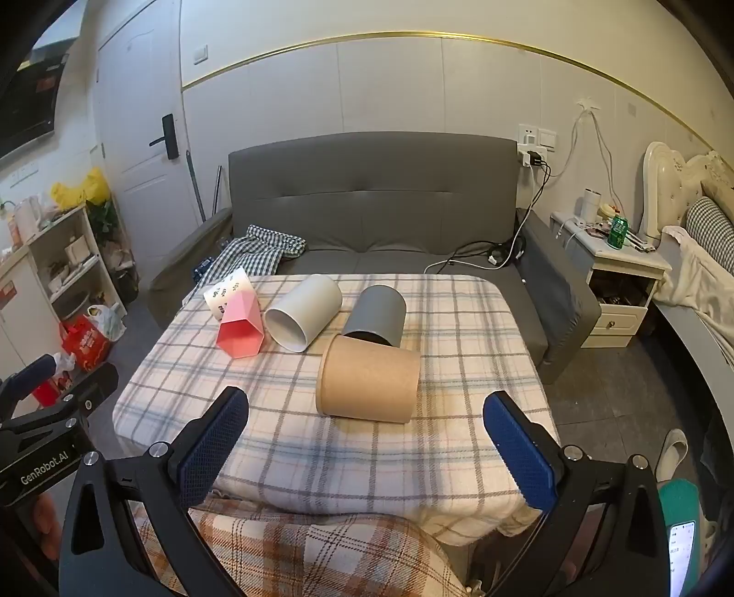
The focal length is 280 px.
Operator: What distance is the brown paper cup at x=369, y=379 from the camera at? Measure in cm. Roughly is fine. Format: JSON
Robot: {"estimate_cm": 24}
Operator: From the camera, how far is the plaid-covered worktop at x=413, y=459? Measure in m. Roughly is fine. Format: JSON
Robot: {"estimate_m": 0.24}
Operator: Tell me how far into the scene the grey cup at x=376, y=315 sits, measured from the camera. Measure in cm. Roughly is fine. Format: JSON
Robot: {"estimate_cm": 32}
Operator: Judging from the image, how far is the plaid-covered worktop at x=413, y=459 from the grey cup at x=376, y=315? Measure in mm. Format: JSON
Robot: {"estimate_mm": 161}
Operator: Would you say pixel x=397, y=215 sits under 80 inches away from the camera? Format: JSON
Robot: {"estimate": true}
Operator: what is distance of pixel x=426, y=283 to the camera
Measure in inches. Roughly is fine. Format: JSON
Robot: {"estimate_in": 19}
